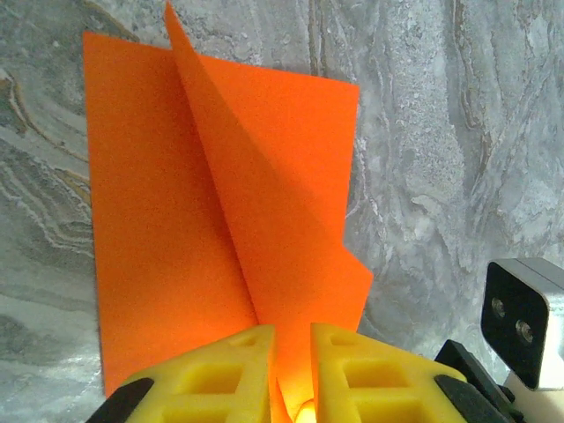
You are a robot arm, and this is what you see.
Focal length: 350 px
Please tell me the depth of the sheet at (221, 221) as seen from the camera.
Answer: 11.2cm
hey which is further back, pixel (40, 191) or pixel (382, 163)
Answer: Pixel (382, 163)
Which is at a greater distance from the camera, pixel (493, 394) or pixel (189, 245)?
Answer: Pixel (493, 394)
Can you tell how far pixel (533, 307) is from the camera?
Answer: 13.0cm
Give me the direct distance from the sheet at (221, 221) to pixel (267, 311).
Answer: 4.0cm
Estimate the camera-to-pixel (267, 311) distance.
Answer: 12.7cm
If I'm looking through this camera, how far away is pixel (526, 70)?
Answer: 27.3cm
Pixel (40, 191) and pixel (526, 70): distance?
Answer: 33.4cm
